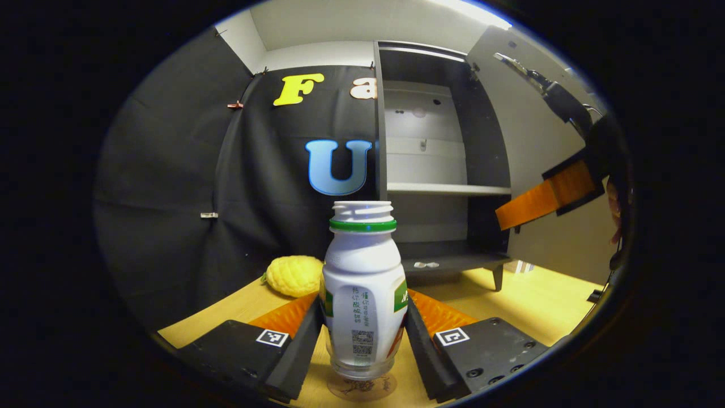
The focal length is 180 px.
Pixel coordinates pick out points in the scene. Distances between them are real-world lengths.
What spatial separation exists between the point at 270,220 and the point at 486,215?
908 mm

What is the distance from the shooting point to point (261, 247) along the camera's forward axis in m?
0.793

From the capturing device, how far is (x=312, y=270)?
456 mm

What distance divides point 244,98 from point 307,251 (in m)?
1.149

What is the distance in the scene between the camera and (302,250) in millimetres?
823

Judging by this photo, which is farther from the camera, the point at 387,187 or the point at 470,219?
the point at 470,219

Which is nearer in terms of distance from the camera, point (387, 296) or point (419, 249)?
point (387, 296)

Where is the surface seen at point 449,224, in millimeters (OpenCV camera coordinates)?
(342, 77, 626)

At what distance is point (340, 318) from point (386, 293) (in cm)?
3.5

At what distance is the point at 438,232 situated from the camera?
63.0 cm

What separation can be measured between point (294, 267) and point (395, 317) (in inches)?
16.88

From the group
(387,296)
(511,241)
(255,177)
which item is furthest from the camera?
(255,177)

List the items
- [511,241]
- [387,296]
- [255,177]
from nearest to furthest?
[387,296] < [511,241] < [255,177]

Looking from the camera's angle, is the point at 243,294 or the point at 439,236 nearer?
the point at 243,294

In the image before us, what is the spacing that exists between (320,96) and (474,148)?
85.4 centimetres

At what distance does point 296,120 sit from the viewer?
0.822 m

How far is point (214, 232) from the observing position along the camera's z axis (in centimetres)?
75.4

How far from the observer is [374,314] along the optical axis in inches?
3.32

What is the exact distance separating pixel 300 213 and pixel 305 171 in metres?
0.230

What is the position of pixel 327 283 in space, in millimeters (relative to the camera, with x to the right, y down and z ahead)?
(-18, 51, 95)

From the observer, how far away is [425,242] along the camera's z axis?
0.629 metres

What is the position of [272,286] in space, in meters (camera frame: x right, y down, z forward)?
(-0.254, 0.265, 0.441)

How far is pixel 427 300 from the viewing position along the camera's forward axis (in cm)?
10.6
